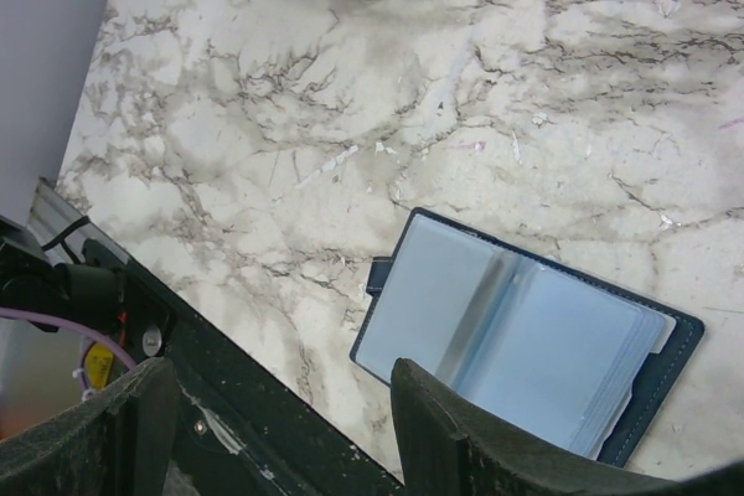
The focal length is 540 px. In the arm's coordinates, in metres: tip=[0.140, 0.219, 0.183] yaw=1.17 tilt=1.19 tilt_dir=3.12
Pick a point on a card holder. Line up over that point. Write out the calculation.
Card holder: pixel (516, 329)
Where the gripper would land: (512, 377)
Error right in the image ≈ 0.004 m
Error up in the image ≈ 0.023 m
Image right, in the arm's axes = (cos(yaw), sin(yaw)) = (cos(1.17), sin(1.17)) = (0.390, 0.921)
Image up, in the arm's axes = (-sin(yaw), cos(yaw)) = (-0.921, 0.390)
Move = error right × image right + error up × image up = 0.004 × (0.390, 0.921) + 0.023 × (-0.921, 0.390) = (-0.020, 0.013) m
Target = tip + move = (0.140, 0.219) + (-0.020, 0.013) = (0.120, 0.232) m
Length of the move = √((-0.020)² + 0.013²) = 0.024 m
Lined up before the move (within 0.02 m)? 0.024 ≥ 0.02, so no
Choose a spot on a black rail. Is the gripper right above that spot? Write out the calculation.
Black rail: pixel (269, 408)
Where the gripper would land: (512, 377)
Error right in the image ≈ -0.185 m
Error up in the image ≈ -0.017 m
Image right, in the arm's axes = (cos(yaw), sin(yaw)) = (cos(1.17), sin(1.17)) = (0.390, 0.921)
Image up, in the arm's axes = (-sin(yaw), cos(yaw)) = (-0.921, 0.390)
Move = error right × image right + error up × image up = -0.185 × (0.390, 0.921) + (-0.017) × (-0.921, 0.390) = (-0.056, -0.177) m
Target = tip + move = (0.140, 0.219) + (-0.056, -0.177) = (0.084, 0.042) m
Length of the move = √((-0.056)² + (-0.177)²) = 0.186 m
Lined up (within 0.02 m)? 0.186 ≥ 0.02, so no
